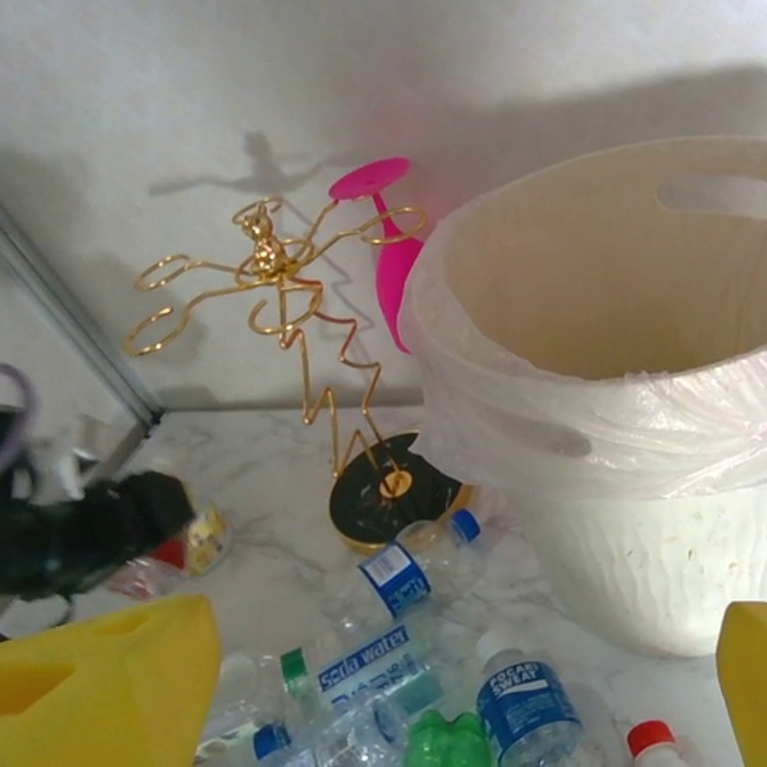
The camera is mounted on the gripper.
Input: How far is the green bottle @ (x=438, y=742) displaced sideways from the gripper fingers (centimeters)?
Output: The left/right displacement of the green bottle @ (x=438, y=742) relative to the tool tip is 2.1 cm to the left.
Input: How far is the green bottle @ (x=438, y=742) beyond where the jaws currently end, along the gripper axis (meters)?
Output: The forward distance from the fingertips along the gripper's pointing direction to the green bottle @ (x=438, y=742) is 0.216 m.
